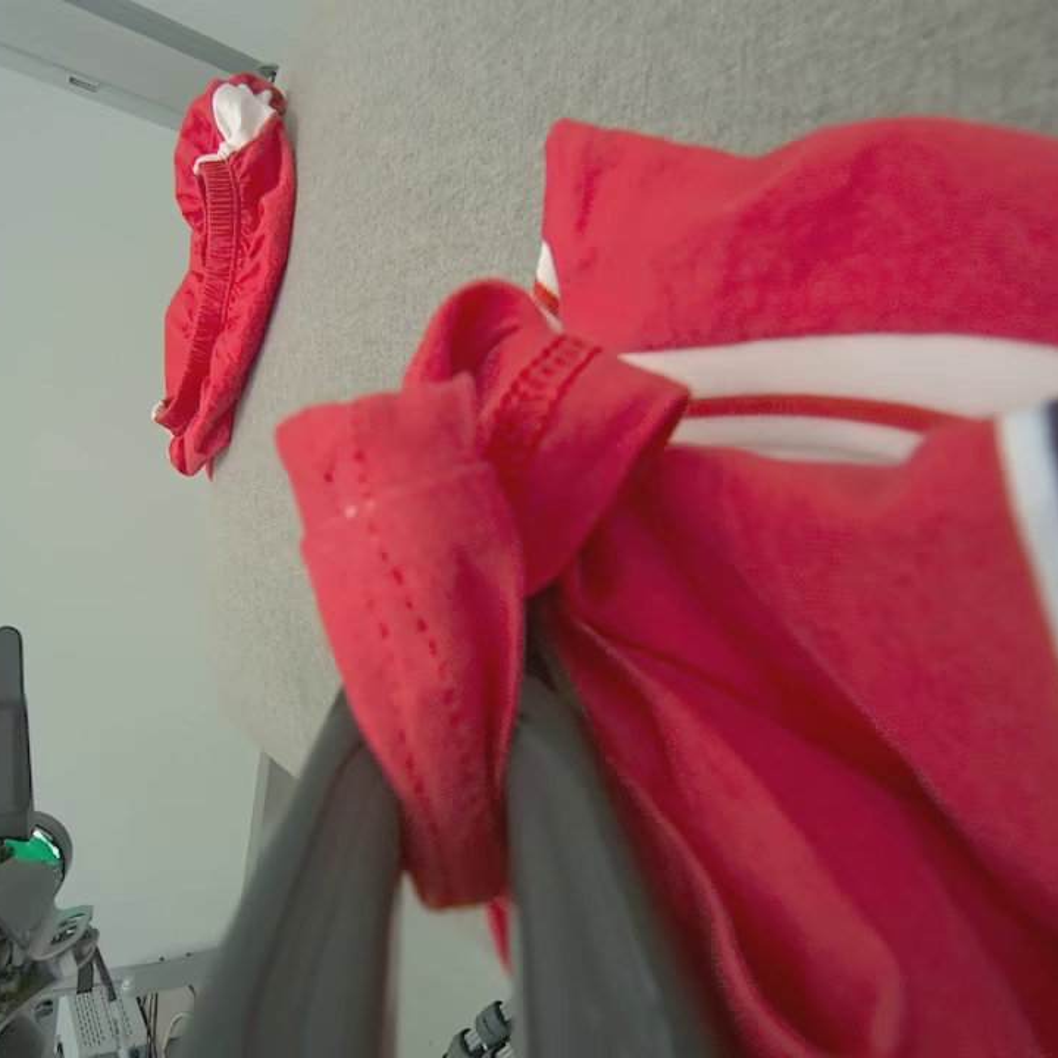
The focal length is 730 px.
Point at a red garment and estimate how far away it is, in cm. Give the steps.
Location: (235, 181)
Edge pixels: (213, 459), (242, 74)
Size in pixels = √((242 - 213)² + (459 - 74)²) = 386 px
Actual size ≈ 23.4 cm
Distance from the camera = focal length · actual size / size in pixels = 730 · 23.4 / 386 = 44.3 cm
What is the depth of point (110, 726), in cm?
99.7
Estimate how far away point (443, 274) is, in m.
0.262
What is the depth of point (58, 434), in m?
0.986
